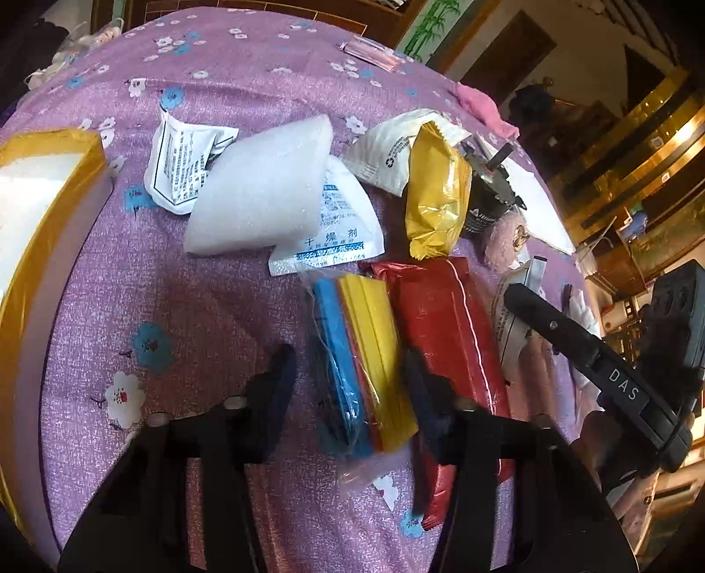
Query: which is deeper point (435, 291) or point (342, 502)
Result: Point (435, 291)
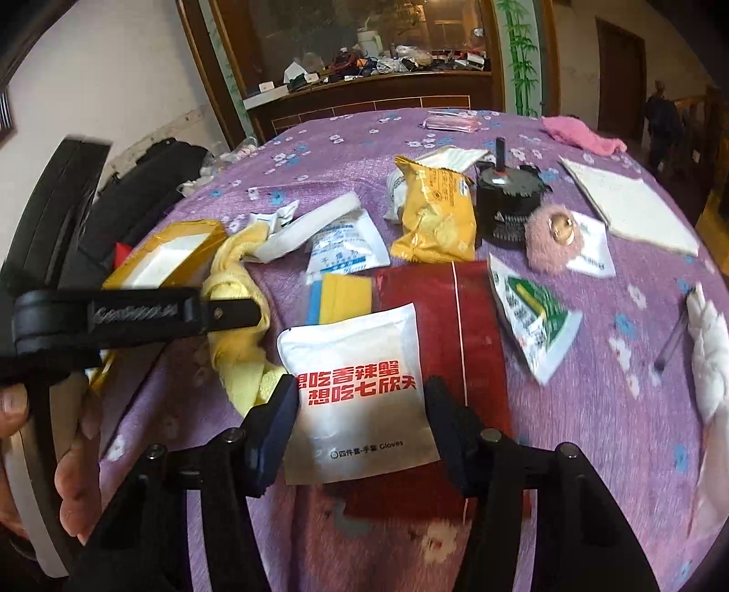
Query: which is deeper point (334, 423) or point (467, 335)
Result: Point (467, 335)
